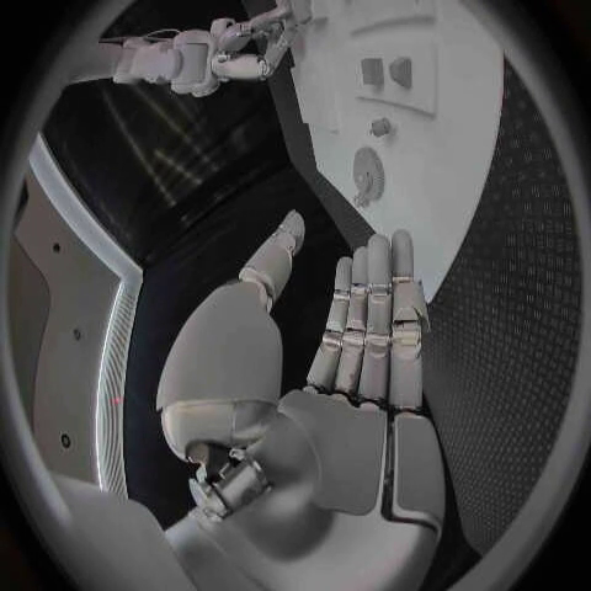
which nearer the point at column 321, row 266 vs the point at column 310, row 294: point at column 310, row 294
which nearer the point at column 265, row 142 vs the point at column 347, row 127: point at column 347, row 127
which nearer the point at column 422, row 216 vs the point at column 245, row 224: point at column 422, row 216
the point at column 250, row 188 camera range (inches): 50.7
distance the point at column 310, row 294 to the point at column 422, row 216 (inches): 28.1
